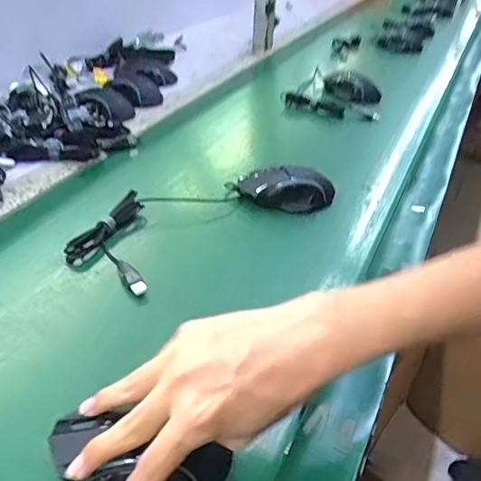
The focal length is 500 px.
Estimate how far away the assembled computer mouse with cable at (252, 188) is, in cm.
58.0
